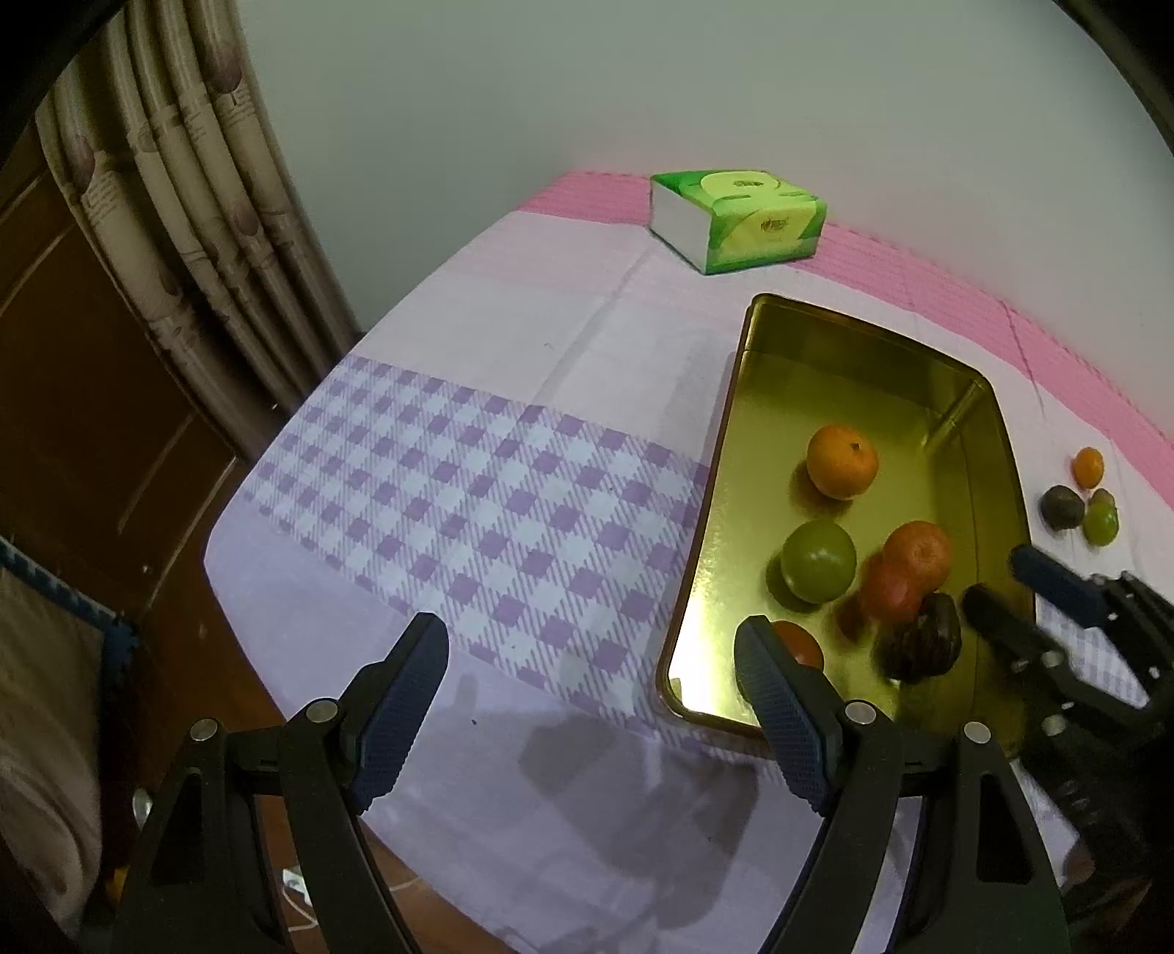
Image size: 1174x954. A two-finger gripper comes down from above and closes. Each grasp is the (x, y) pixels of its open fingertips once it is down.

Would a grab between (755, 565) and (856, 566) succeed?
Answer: Yes

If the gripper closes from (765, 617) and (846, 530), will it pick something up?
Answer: Yes

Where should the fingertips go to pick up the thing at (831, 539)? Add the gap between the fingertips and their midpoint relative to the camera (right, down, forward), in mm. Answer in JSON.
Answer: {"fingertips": [[806, 500], [811, 652]], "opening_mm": 77, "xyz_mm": [103, 35, 190]}

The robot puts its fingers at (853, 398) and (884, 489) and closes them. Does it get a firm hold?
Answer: No

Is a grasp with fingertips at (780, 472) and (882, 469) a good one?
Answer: Yes

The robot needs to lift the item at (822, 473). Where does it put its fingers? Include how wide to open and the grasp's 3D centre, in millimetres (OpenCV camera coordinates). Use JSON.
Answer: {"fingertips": [[789, 440], [878, 507]], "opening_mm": 62, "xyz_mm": [131, -12, 216]}

